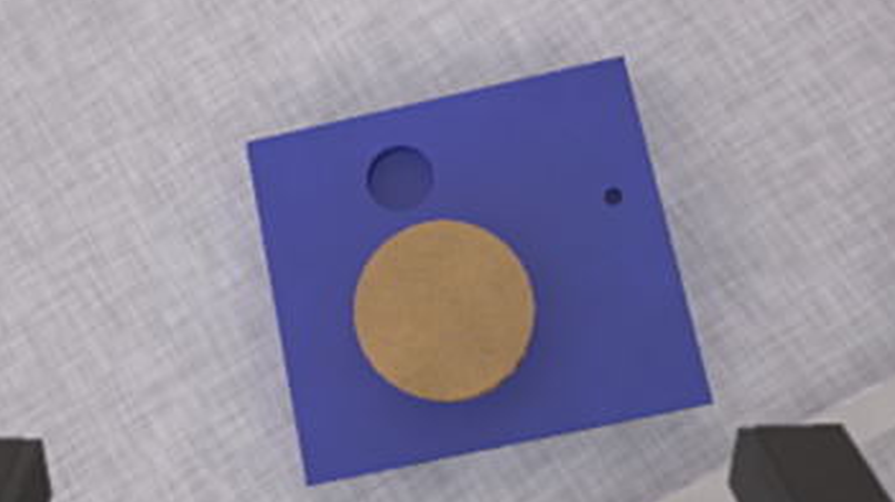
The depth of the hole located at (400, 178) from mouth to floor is 7 mm.
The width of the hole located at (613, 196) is 5 mm.
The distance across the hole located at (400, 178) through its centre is 19 mm.
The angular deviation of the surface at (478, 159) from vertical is 90°.
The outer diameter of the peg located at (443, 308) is 45 mm.
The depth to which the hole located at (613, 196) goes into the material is 5 mm.
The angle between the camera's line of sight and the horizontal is 80°.
